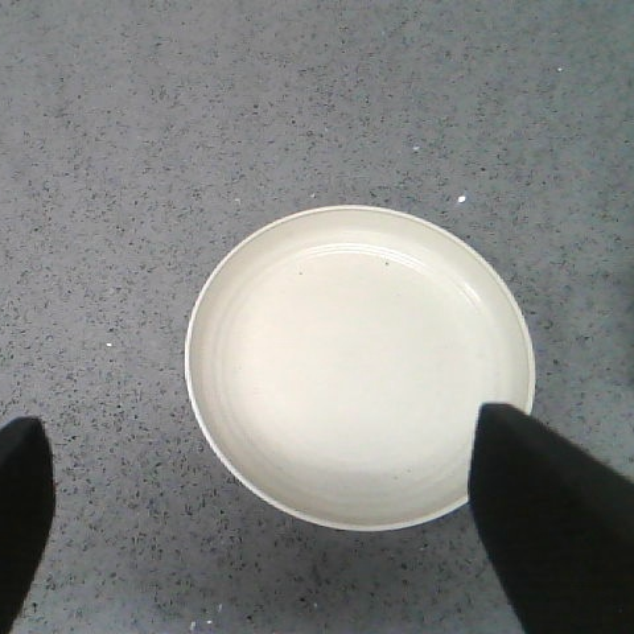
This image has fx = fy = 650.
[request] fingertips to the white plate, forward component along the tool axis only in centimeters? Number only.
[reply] 25.2
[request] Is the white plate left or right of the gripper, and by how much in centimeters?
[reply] 6.0 right
